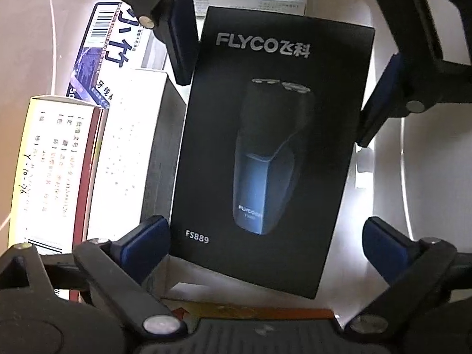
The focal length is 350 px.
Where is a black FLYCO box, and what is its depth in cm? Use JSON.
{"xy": [280, 110], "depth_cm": 12.2}
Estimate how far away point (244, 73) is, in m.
0.13
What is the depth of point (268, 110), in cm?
12.3
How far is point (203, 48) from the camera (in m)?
0.14
